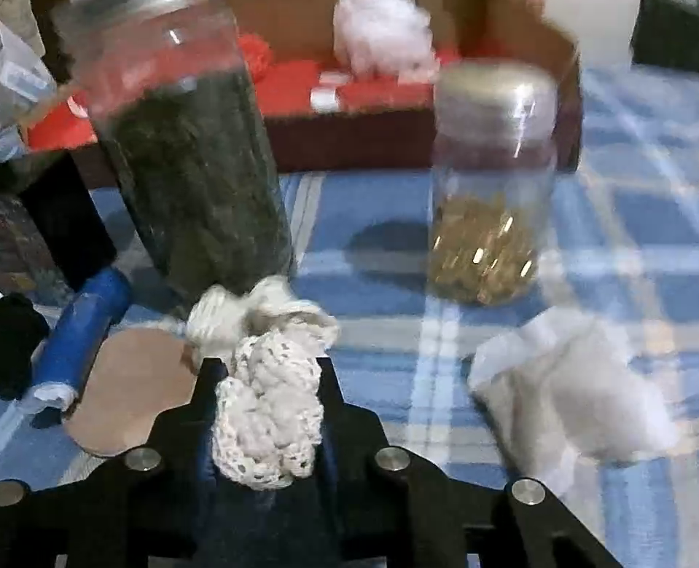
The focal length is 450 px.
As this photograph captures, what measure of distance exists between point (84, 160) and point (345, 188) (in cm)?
16.9

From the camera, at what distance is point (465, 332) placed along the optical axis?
0.152m

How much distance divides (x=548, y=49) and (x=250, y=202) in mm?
199

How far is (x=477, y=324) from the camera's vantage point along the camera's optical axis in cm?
15.5

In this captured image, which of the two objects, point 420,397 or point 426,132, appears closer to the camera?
point 420,397

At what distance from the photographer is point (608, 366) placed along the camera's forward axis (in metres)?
0.113

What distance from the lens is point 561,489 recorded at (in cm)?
10.5

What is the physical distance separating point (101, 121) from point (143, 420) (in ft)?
0.311

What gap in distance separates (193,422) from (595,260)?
0.542ft

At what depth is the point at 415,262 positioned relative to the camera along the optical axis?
0.185 metres

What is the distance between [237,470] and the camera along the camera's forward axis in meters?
0.088

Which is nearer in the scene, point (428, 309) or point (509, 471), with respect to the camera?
point (509, 471)

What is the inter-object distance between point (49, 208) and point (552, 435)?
0.670ft

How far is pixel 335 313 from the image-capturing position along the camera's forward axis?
0.166 metres

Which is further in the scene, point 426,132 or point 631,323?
point 426,132

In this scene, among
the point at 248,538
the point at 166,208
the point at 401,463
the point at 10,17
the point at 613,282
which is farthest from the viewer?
the point at 10,17

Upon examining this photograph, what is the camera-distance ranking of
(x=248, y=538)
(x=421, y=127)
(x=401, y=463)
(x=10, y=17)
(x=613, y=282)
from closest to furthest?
(x=401, y=463) < (x=248, y=538) < (x=613, y=282) < (x=421, y=127) < (x=10, y=17)

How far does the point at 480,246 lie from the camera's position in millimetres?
149

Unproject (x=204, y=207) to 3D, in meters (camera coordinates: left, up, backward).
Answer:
(0.046, 0.024, -0.136)

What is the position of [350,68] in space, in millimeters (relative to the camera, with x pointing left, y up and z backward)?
(-7, 199, -386)

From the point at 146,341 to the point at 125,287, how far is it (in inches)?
1.37

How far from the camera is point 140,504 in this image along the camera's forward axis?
0.065 m

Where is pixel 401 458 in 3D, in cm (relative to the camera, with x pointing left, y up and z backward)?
(-1.1, -3.4, -8.2)
